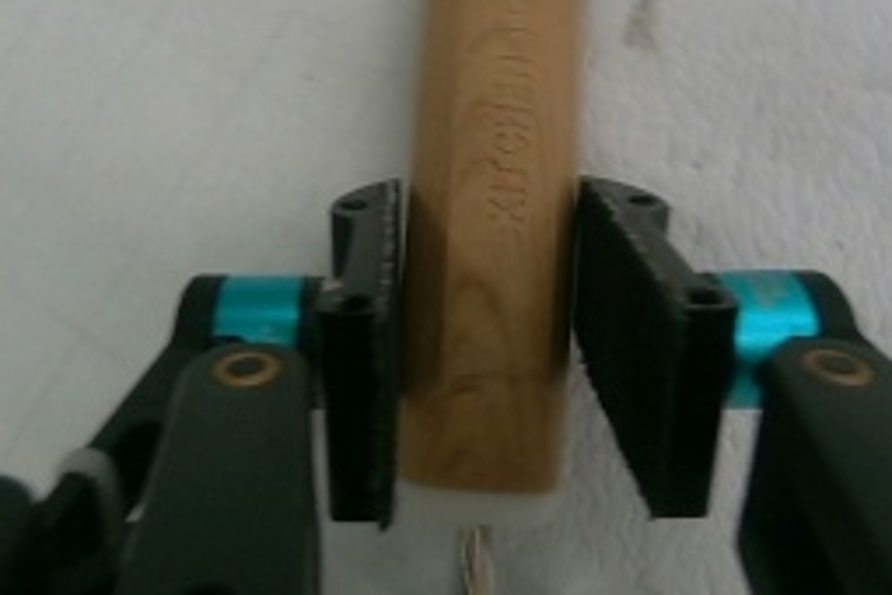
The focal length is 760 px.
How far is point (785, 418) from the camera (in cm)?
6.5
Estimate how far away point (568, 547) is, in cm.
10.6
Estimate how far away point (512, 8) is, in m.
0.096
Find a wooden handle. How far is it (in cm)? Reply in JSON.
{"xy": [494, 201], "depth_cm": 9.2}
